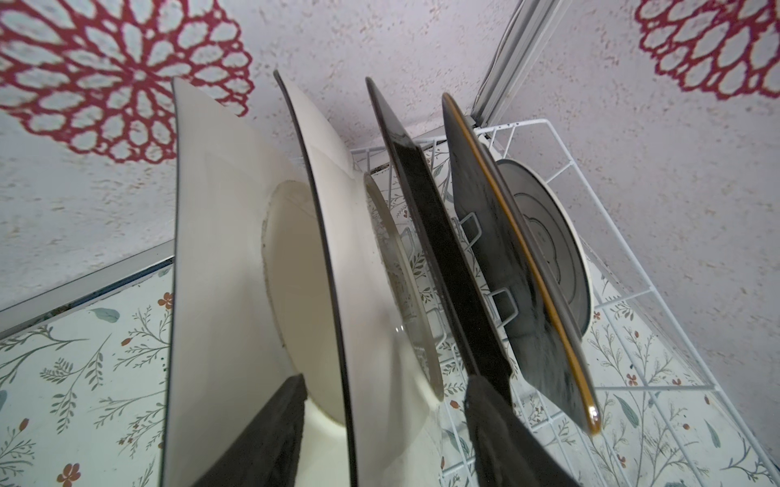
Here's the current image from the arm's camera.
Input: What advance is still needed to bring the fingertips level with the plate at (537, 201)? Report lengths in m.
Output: Roughly 0.160 metres.
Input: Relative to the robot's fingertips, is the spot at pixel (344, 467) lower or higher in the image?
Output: The spot at pixel (344, 467) is lower in the image.
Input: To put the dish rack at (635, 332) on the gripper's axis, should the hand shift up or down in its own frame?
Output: It's down.
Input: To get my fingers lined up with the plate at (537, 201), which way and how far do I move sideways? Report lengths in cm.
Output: Roughly 13.2 centimetres to the right.
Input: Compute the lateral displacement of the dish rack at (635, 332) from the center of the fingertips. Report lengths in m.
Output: 0.332 metres to the right or so.
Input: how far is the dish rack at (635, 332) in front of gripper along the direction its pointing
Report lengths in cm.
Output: The dish rack at (635, 332): 20.5 centimetres.
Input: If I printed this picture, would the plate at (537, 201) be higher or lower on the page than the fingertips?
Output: In the picture, the plate at (537, 201) appears higher than the fingertips.
